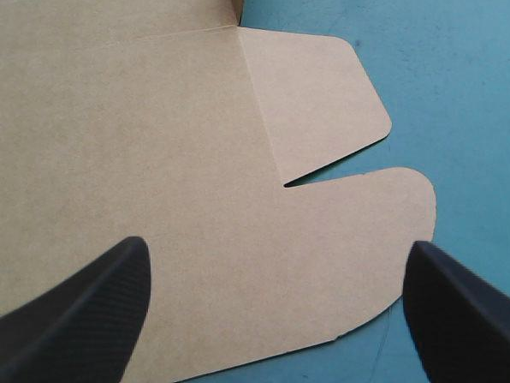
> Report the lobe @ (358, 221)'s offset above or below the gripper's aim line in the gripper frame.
Down: 2.6 in.
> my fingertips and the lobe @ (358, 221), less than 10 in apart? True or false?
True.
